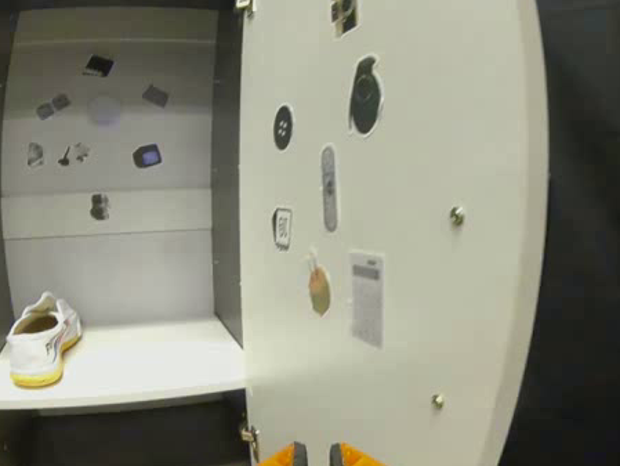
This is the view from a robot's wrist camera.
Next, the distance between point x=98, y=67 and point x=559, y=97. Measure in mm. A rough figure will do. Answer in a sentence. -> The real-world distance between point x=98, y=67 and point x=559, y=97 is approximately 948 millimeters.
At which pixel can you see a yellow sole, and how far away, in mm? -> x=37, y=380, 403 millimeters
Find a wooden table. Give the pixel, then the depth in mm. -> This image doesn't seem to have a wooden table in it.
